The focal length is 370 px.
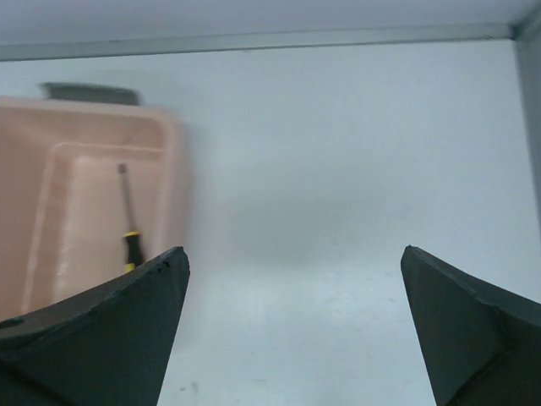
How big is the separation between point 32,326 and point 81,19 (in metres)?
0.551

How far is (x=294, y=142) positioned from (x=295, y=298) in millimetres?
216

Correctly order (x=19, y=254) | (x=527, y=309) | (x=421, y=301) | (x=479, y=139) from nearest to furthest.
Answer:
1. (x=527, y=309)
2. (x=421, y=301)
3. (x=19, y=254)
4. (x=479, y=139)

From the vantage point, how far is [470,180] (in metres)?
0.495

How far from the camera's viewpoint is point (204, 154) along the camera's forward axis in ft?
1.723

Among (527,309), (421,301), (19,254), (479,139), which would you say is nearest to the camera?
(527,309)

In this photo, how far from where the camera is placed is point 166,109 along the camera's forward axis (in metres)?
0.538

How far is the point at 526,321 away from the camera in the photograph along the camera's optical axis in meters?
0.067

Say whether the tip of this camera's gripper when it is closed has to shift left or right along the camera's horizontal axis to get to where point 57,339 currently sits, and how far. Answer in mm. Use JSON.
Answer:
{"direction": "left", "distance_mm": 51}

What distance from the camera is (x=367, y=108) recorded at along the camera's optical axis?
520mm

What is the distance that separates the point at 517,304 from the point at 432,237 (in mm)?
441

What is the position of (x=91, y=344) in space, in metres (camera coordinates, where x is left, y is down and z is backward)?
(0.039, 0.031, -0.083)

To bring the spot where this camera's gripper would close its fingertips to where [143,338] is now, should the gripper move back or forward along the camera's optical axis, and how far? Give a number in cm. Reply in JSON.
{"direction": "back", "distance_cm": 4.1}

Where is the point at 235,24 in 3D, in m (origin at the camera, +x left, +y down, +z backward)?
(0.049, -0.252, -0.522)

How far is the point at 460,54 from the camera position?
524mm

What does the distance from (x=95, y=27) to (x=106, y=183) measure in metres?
0.217

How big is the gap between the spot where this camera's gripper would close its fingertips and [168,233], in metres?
0.247

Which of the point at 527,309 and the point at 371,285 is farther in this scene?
the point at 371,285

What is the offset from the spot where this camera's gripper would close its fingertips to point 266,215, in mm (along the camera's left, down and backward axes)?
(15, -2, -359)

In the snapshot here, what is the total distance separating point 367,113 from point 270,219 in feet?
0.675

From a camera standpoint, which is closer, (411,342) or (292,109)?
(411,342)

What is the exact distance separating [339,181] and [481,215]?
8.06 inches

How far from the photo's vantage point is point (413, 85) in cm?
52.0

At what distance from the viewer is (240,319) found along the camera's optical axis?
49.2 centimetres

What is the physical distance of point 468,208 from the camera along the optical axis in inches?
19.27

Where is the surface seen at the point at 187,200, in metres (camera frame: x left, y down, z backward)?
(0.114, -0.003, -0.516)

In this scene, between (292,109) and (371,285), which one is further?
(292,109)
